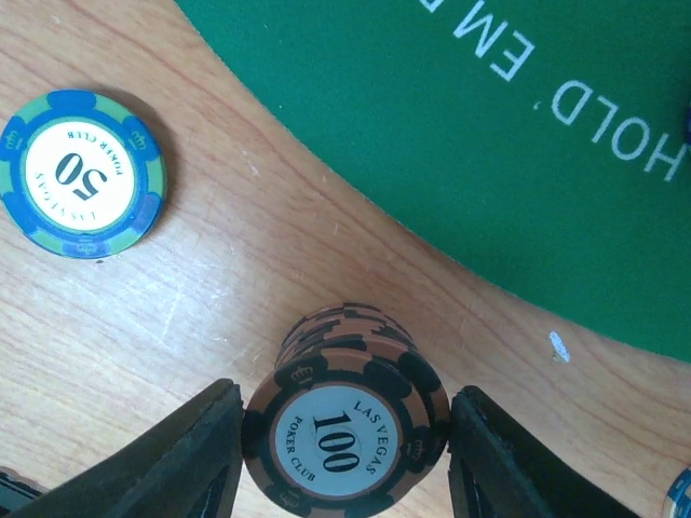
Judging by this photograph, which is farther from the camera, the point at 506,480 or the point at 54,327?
the point at 54,327

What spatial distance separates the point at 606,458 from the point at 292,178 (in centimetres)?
12.2

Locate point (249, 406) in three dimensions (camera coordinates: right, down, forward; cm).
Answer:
(-2.0, 3.0, 8.7)

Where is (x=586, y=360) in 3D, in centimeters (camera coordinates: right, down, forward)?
(6.8, 2.9, 11.9)

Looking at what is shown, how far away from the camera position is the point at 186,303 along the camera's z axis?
0.113 meters

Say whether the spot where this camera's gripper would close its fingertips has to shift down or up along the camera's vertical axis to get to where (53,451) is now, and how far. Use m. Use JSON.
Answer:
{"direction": "down", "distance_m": 0.022}

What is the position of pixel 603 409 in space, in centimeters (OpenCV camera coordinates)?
(7.4, 4.4, 12.1)

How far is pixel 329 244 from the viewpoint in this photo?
0.111 metres

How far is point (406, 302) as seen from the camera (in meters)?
0.114

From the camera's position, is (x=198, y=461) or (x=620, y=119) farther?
(x=620, y=119)

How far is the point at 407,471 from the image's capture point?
3.51 inches

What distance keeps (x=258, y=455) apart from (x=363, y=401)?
2.5cm

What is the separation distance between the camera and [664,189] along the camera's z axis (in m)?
0.108

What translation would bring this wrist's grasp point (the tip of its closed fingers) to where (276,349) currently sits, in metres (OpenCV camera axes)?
(-0.020, -0.009, 0.021)

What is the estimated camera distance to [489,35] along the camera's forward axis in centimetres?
10.1

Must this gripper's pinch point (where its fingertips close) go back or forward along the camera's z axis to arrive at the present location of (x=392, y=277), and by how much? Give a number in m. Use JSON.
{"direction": "forward", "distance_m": 0.018}

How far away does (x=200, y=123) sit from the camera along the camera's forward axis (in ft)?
0.345

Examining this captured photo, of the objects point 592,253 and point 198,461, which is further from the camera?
point 592,253

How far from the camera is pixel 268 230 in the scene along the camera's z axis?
0.362ft

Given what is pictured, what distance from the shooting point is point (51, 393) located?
11.7 centimetres

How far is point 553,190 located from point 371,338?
62mm

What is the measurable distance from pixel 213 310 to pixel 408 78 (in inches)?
3.07

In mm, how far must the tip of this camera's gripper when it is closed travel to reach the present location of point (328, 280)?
34

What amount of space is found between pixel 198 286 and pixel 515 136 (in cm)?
9.1

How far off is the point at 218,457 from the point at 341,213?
62 millimetres
